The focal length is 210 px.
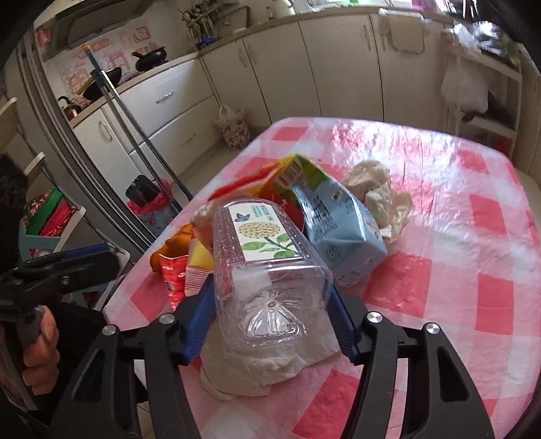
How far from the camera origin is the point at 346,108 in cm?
99.1

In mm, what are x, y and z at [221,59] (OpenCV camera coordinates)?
(-317, -1054, 1042)

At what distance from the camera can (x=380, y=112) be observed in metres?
0.890

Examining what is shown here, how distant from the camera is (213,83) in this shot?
1.224m

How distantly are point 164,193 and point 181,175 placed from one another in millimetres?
546

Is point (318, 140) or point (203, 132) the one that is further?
point (203, 132)

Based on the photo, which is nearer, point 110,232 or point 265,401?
point 265,401

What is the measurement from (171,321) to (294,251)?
2.65 inches

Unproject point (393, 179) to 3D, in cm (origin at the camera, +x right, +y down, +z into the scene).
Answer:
(14.9, -4.9, 21.8)

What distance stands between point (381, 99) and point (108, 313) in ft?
4.102

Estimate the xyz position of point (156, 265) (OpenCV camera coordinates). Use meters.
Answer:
(-0.127, 0.051, 0.205)

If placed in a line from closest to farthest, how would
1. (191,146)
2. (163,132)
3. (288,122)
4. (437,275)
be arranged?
(437,275), (288,122), (163,132), (191,146)

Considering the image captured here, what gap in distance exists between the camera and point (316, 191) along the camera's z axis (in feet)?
0.542

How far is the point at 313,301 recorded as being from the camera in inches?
3.95

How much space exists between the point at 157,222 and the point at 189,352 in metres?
0.833

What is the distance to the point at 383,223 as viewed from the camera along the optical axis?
149 millimetres

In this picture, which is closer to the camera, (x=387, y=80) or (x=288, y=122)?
(x=288, y=122)

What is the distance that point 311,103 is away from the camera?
1.076 metres

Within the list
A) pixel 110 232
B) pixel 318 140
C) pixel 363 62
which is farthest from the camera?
pixel 363 62

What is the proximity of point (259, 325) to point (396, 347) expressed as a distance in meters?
0.067

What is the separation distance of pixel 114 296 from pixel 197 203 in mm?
180

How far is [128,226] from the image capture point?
55.1cm

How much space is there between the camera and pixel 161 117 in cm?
102.3
